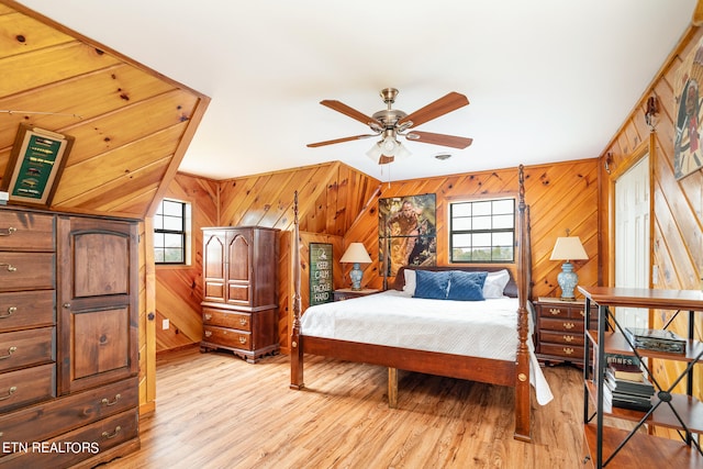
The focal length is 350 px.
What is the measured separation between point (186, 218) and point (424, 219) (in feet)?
11.1

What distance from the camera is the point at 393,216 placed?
17.8 feet

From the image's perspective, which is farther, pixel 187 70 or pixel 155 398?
pixel 155 398

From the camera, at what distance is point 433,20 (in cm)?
170

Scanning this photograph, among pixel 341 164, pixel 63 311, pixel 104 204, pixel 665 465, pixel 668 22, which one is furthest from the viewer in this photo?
pixel 341 164

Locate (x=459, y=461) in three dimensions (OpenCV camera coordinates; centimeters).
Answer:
(67, 142, 221)

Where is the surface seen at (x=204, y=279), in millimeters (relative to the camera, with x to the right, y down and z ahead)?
(-1943, 597, 4699)

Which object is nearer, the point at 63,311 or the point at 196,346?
the point at 63,311

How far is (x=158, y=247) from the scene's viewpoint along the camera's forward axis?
15.2 ft

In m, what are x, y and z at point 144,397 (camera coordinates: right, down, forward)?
(-1.66, 1.30, 2.85)

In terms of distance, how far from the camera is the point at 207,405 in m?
3.02

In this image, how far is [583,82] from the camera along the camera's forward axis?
2.35m

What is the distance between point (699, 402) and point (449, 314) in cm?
173

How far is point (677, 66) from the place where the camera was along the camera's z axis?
77.3 inches

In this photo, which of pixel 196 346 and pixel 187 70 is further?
pixel 196 346

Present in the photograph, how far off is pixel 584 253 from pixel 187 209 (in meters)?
5.04

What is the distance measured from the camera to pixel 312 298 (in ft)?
16.1

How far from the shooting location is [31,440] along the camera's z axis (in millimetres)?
1901

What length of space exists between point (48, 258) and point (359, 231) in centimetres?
411

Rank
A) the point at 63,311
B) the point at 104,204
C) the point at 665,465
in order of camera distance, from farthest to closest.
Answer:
the point at 104,204, the point at 63,311, the point at 665,465

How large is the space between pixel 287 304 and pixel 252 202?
1.55 m

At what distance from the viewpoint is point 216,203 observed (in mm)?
5387

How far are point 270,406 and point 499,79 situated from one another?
3038 mm
